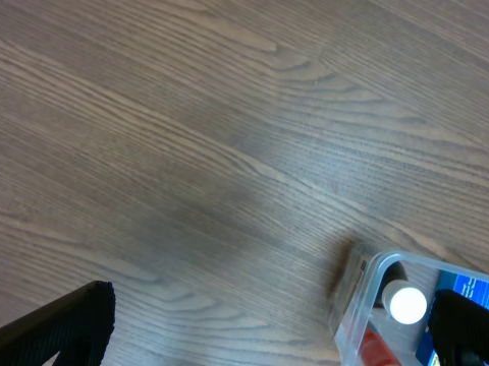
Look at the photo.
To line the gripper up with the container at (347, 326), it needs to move 7 cm right.
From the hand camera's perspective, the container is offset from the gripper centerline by 17 cm down.
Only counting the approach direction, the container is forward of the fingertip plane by 13 cm.
